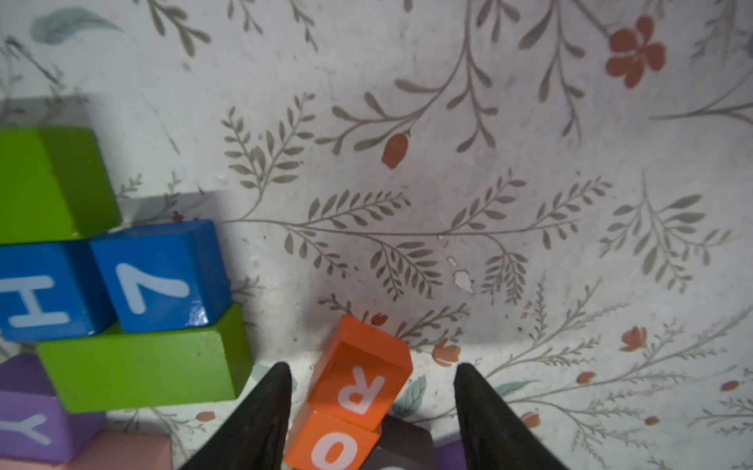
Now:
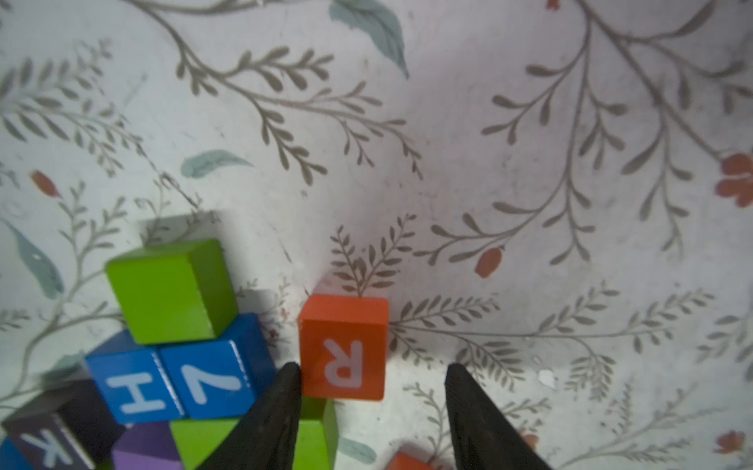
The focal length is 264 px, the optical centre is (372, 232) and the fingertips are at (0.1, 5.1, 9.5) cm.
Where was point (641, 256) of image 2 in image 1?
[543, 142]
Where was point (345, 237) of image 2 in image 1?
[238, 122]
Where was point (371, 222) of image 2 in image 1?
[266, 103]
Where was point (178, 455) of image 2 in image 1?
[52, 387]
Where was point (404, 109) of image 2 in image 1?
out of view
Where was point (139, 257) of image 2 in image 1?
out of view
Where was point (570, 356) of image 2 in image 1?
[484, 255]
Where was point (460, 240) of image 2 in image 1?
[364, 124]
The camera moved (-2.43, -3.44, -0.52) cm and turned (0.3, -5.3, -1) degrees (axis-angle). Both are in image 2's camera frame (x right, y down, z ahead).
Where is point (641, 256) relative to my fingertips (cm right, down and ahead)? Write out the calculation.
Same point in image 1: (543, 142)
Lens distortion: small
Without the rotation = (543, 142) rotated by (-0.3, 5.3, 1) degrees = (581, 141)
Disparity in y = 141 - 256 = -115 px
Pixels from centre = 141 - 232 = -91 px
Depth = (focal length * move down - pixels from centre * move ahead) / disparity = (264 * (-3.44) - (-91) * (-0.52)) / (-115) = (-908.16 - 47.32) / (-115) = -955.48 / (-115) = 8.3 cm
Right of the camera = (x - centre x) * depth / focal length = (641 - 372) * 8.3 / 264 = 8.5 cm
Down from the camera = (y - centre y) * depth / focal length = (256 - 232) * 8.3 / 264 = 0.8 cm
Offset = (right, down, depth) - fingertips = (8.5, 0.8, 8.3) - (0.1, 5.1, 9.5) = (8.4, -4.3, -1.2) cm
Would closing now pinch that exact spot? no
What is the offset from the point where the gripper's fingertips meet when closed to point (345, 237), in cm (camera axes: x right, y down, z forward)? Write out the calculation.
Same point in image 1: (238, 122)
Lens distortion: small
Without the rotation = (238, 122) rotated by (-0.3, 5.3, 1) degrees = (269, 126)
Disparity in y = 126 - 237 = -111 px
Pixels from centre = 126 - 232 = -106 px
Depth = (focal length * move down - pixels from centre * move ahead) / disparity = (264 * (-3.44) - (-106) * (-0.52)) / (-111) = (-908.16 - 55.12) / (-111) = -963.28 / (-111) = 8.7 cm
Right of the camera = (x - centre x) * depth / focal length = (345 - 372) * 8.7 / 264 = -0.9 cm
Down from the camera = (y - centre y) * depth / focal length = (237 - 232) * 8.7 / 264 = 0.2 cm
Offset = (right, down, depth) - fingertips = (-0.9, 0.2, 8.7) - (0.1, 5.1, 9.5) = (-1.0, -4.9, -0.8) cm
Would closing now pinch that exact spot? no
